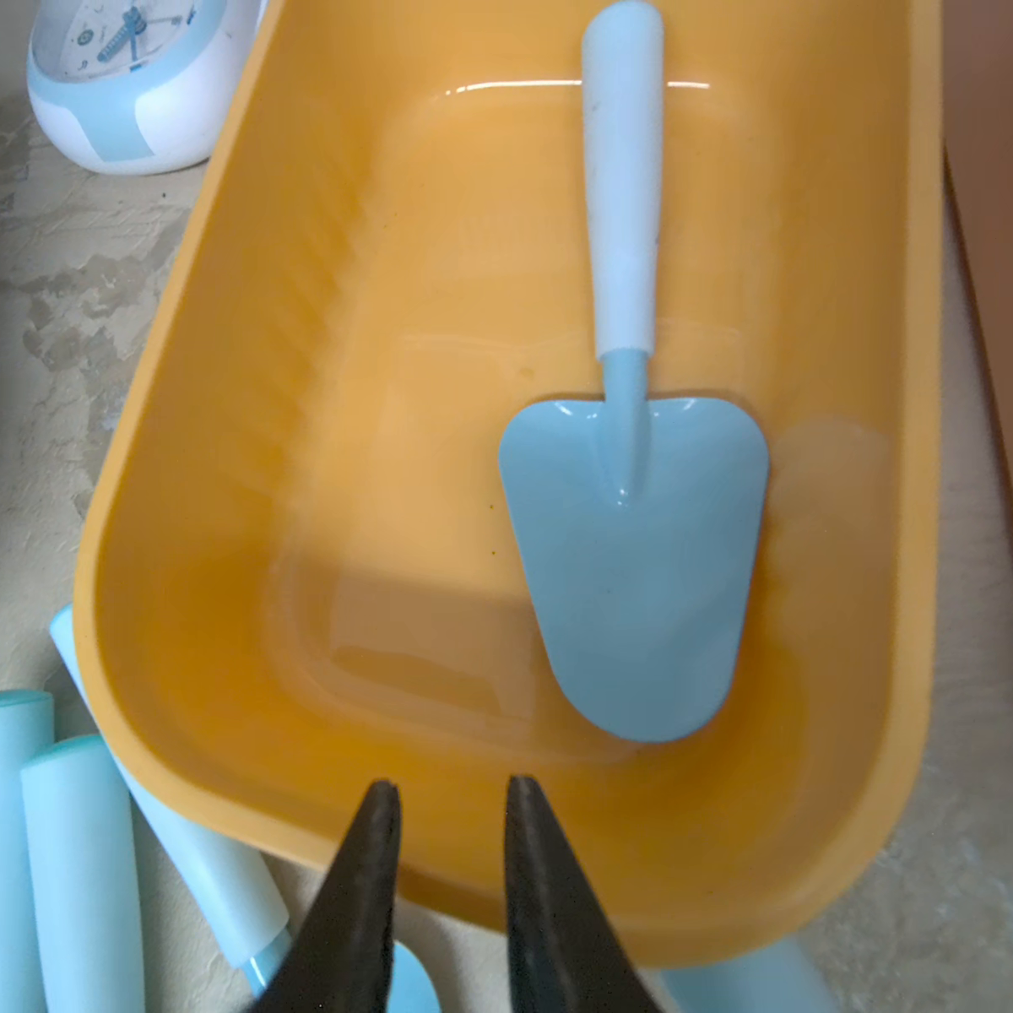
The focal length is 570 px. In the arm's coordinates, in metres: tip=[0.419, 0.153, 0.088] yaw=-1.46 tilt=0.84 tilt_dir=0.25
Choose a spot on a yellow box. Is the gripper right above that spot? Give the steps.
Yellow box: pixel (262, 440)
Spot straight below the gripper: (487, 796)
Gap right in the picture ≈ -0.065 m
Gap up in the picture ≈ 0.092 m
Picture right, in the arm's axes = (cos(yaw), sin(yaw)) = (cos(-1.46), sin(-1.46)) = (0.111, -0.994)
Picture up, in the arm's axes = (-sin(yaw), cos(yaw)) = (0.994, 0.111)
Move = gap right · picture right + gap up · picture up = -0.065 · (0.111, -0.994) + 0.092 · (0.994, 0.111) = (0.084, 0.075) m
Goal = tip + move = (0.419, 0.153) + (0.084, 0.075) = (0.503, 0.228) m
Length of the move = √(0.084² + 0.075²) = 0.113 m
Lined up (within 0.02 m)? 0.113 ≥ 0.02, so no
